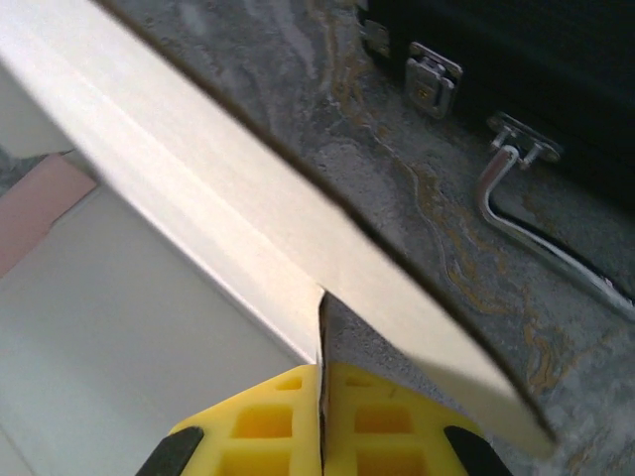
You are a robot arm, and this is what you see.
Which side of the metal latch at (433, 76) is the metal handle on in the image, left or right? right
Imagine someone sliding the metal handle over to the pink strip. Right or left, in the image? left
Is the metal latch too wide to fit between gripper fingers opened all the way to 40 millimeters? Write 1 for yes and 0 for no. 0
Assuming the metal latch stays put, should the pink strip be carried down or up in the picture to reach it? up
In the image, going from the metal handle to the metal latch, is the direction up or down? up
